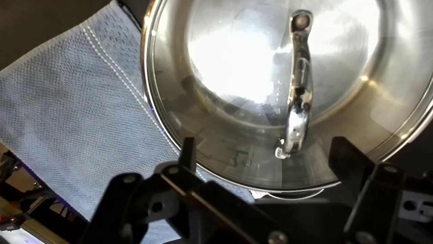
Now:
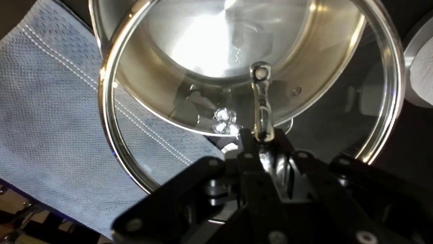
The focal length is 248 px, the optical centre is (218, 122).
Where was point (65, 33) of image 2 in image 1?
[125, 42]
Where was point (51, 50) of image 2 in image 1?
[106, 55]
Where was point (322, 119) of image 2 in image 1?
hidden
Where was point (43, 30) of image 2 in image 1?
[104, 35]
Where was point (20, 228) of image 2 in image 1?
[27, 212]
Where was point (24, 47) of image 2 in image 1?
[81, 47]
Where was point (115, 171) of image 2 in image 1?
hidden
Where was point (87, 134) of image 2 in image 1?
[117, 141]
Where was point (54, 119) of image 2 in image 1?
[90, 120]
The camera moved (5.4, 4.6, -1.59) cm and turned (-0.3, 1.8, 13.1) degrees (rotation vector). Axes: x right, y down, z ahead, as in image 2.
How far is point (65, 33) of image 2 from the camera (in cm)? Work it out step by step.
Same point in image 1: (125, 42)
Lens distortion: small
Corrected for the turn = (125, 42) rotated by (0.3, -1.8, -13.1) degrees = (100, 64)
Disparity in x = 100 − 65 = 35 px
Pixels from centre = 100 − 218 = -118 px
Depth = (focal length × move right − pixels from centre × move ahead) / disparity = (248 × 5.4 − (-118) × (-1.59)) / 35 = (1339.2 − 187.62) / 35 = 1151.58 / 35 = 32.9 cm
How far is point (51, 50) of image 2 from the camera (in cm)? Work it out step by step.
Same point in image 1: (106, 55)
Lens distortion: small
Corrected for the turn = (106, 55) rotated by (0.3, -1.8, -13.1) degrees = (84, 81)
Disparity in x = 84 − 51 = 33 px
Pixels from centre = 84 − 218 = -134 px
Depth = (focal length × move right − pixels from centre × move ahead) / disparity = (248 × 5.4 − (-134) × (-1.59)) / 33 = (1339.2 − 213.06) / 33 = 1126.14 / 33 = 34.1 cm
